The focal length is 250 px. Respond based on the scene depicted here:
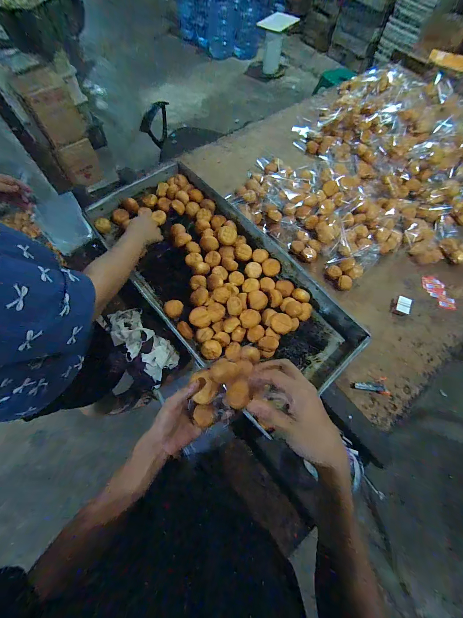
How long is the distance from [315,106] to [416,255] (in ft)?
3.045

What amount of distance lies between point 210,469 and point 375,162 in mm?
1208

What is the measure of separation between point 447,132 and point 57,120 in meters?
2.124

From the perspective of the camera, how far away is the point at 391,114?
986 millimetres

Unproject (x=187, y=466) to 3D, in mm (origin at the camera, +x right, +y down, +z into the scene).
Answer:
(-105, 377, 599)

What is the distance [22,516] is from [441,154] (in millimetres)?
2322

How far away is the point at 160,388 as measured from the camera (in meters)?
0.660

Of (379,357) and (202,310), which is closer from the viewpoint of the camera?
(202,310)

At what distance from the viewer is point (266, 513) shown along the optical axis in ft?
1.893

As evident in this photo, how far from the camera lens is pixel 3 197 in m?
0.705

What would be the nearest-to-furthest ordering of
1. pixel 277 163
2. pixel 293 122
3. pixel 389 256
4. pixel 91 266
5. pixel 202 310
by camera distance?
pixel 91 266 < pixel 202 310 < pixel 389 256 < pixel 277 163 < pixel 293 122

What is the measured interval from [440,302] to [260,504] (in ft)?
2.610

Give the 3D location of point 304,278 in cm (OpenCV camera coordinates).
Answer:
(20.5, -8.6, 70.0)

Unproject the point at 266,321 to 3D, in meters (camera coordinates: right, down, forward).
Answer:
(0.095, 0.034, 0.677)

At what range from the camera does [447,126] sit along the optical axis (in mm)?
982

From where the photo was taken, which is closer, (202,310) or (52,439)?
(202,310)

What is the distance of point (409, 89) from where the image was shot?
115.8 cm

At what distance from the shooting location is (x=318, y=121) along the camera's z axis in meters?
1.131

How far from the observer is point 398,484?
61.2 centimetres

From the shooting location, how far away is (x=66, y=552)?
345 millimetres

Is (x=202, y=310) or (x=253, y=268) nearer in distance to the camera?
(x=202, y=310)

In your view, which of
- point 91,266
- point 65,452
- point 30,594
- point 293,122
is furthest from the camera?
point 65,452

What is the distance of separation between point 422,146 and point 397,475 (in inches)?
42.76
